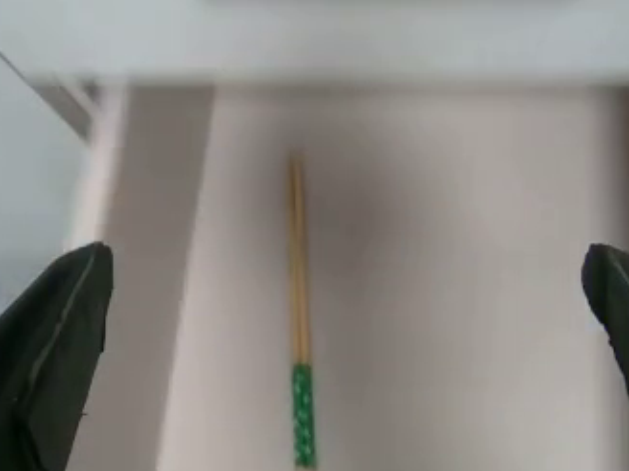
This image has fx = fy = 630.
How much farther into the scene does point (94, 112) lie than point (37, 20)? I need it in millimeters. 71 mm.
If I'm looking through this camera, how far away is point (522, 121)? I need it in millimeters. 444 mm.
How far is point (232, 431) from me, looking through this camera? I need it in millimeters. 416 mm.
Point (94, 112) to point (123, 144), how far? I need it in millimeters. 23 mm.
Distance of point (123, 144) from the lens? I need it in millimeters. 354 mm.
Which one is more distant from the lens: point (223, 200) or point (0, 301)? Point (0, 301).
